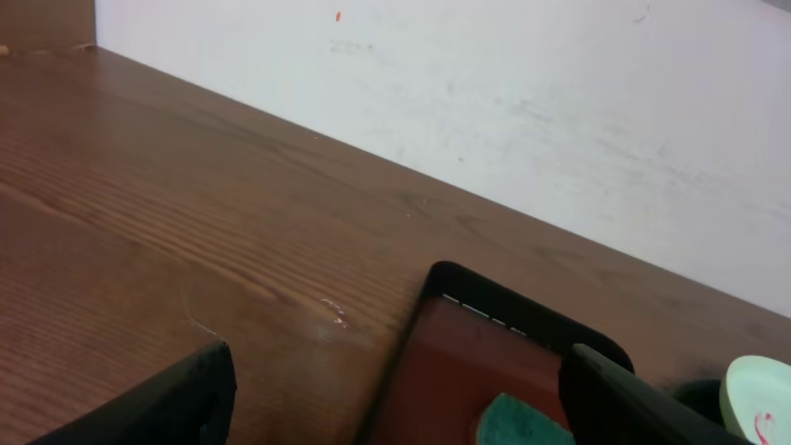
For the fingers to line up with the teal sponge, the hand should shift 3.0 inches to the right.
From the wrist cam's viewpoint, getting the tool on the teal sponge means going down.
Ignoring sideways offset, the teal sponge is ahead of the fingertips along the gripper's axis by 4.0 inches.
